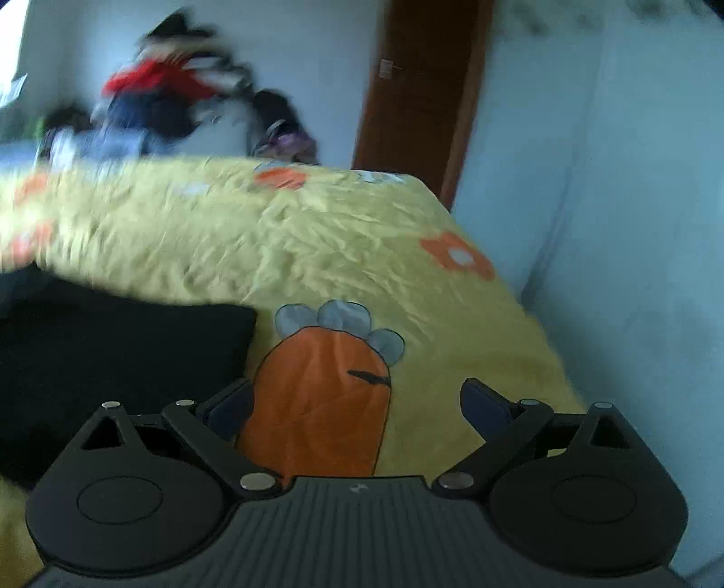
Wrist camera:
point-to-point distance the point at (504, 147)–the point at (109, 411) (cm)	124.2
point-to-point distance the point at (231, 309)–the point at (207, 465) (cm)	21.4
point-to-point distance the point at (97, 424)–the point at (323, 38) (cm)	259.7
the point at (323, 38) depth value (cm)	182.4
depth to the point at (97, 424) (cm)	6.7
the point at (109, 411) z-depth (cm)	7.3
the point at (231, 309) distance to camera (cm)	26.1
